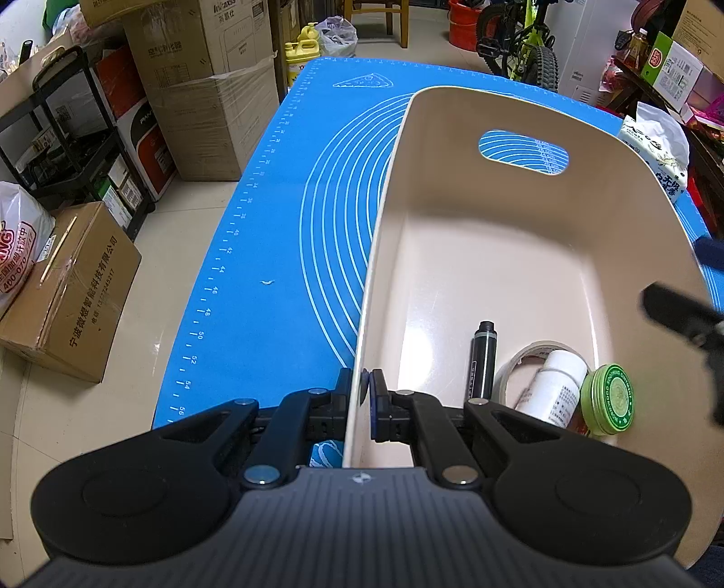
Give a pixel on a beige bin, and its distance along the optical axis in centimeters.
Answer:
[534, 135], 21.9 centimeters

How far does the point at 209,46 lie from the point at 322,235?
680 millimetres

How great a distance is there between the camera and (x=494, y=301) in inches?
9.77

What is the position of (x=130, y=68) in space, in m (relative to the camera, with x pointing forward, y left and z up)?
(0.586, 0.622, 0.607)

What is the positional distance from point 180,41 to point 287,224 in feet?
2.268

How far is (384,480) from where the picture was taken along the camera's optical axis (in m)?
0.058

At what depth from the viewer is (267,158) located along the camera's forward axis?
332 mm

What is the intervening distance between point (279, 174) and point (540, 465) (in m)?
0.329

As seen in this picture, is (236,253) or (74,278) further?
(74,278)

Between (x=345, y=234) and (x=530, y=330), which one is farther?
(x=345, y=234)

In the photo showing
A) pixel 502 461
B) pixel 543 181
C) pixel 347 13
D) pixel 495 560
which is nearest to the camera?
pixel 495 560

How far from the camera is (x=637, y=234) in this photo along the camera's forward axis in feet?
0.646

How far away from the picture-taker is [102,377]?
0.631 metres

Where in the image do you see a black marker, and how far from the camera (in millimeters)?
(482, 357), 212 millimeters

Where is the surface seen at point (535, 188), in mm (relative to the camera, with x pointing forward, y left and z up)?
(255, -150, 93)

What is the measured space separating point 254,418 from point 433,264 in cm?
20.7

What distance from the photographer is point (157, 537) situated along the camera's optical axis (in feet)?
0.121

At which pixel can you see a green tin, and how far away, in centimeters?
[608, 400], 16.7 centimeters

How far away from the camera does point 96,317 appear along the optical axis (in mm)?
621

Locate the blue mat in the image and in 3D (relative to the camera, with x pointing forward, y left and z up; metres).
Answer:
[289,253], at (0.269, 0.059, 0.035)

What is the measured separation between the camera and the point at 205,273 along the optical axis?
25.8 centimetres

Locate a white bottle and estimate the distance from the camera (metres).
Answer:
(554,391), 0.174 metres

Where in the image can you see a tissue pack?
[655,153]
